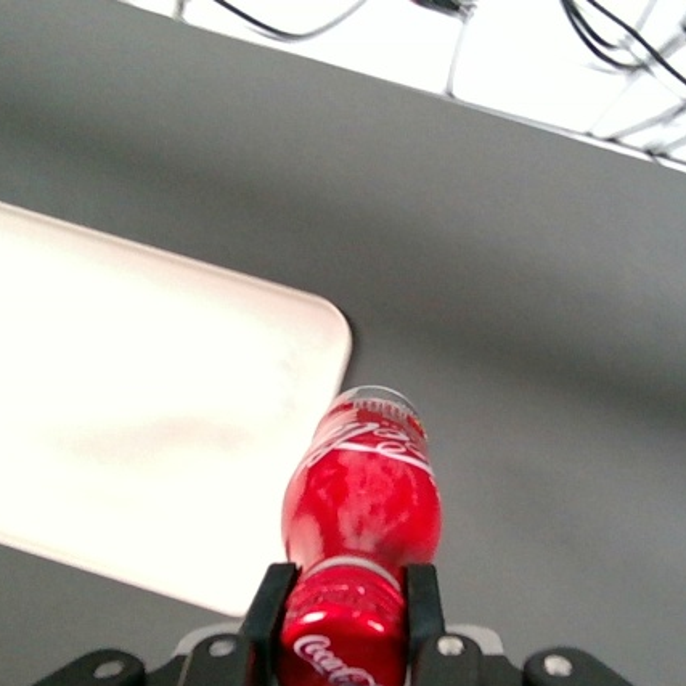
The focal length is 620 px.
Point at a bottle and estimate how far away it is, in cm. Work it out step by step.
Pixel: (363, 506)
Opposite edges: (287, 555), (433, 558)
Size in the image = √((433 − 287)² + (558 − 555)²) = 146 px
Actual size ≈ 3.9 cm
Depth = focal length × actual size ÷ size in the image = 620 × 3.9 ÷ 146 = 16.6 cm
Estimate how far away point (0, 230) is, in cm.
51.2
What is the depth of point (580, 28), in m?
0.515
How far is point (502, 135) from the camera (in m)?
0.511
